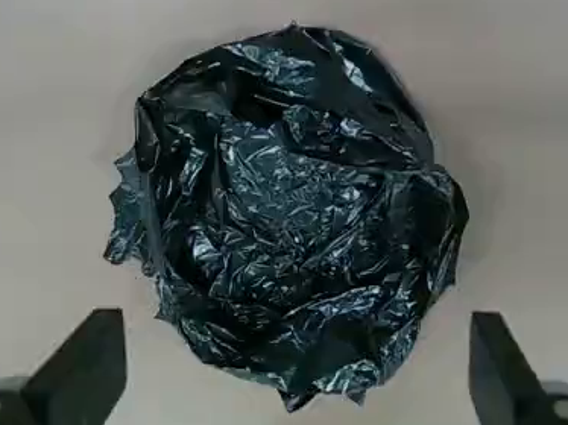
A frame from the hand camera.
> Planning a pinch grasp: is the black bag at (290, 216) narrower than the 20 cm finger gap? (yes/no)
no
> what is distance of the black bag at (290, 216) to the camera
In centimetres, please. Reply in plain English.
In camera coordinates, the black bag at (290, 216) has a depth of 60.8 cm.
